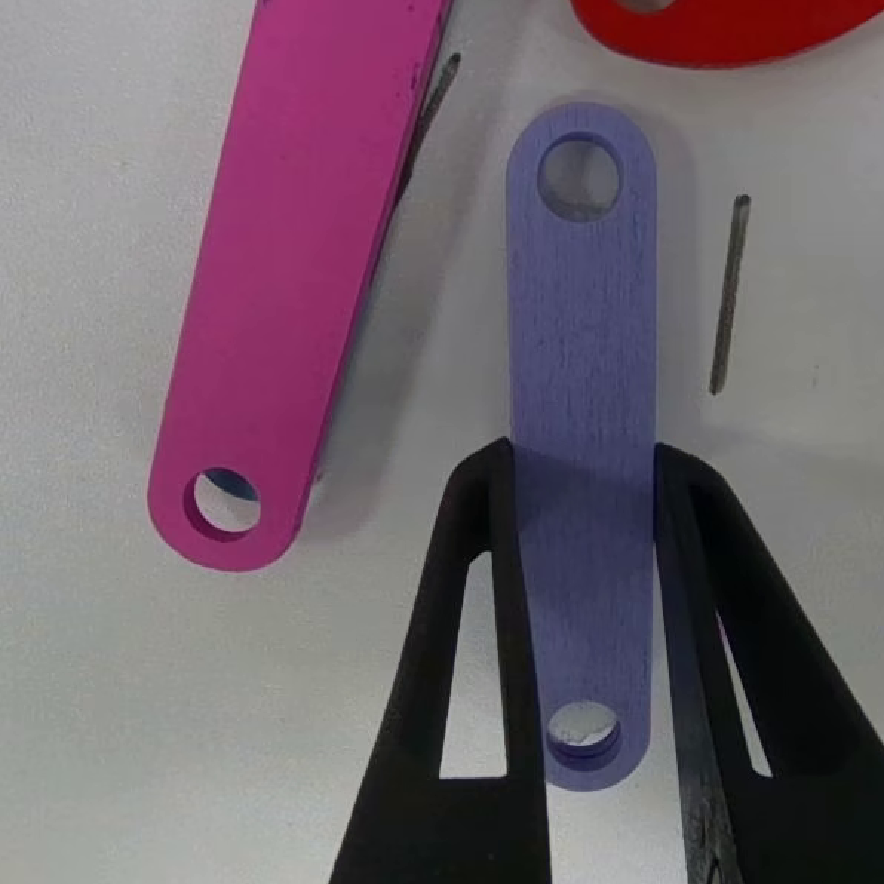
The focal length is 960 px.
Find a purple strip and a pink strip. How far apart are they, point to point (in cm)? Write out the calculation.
Purple strip: at (582, 430), depth ≈ 11.7 cm
Pink strip: at (284, 269), depth ≈ 11.4 cm
Difference in the image plane ≈ 4.1 cm
Depth difference = 11.7 − 11.4 = 0.3 cm
Total distance = √(difference in the image plane² + depth difference²) = √(4.1² + 0.3²) = 4.1 cm
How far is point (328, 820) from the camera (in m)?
0.148
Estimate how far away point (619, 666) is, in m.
0.125
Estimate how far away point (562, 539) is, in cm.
12.0
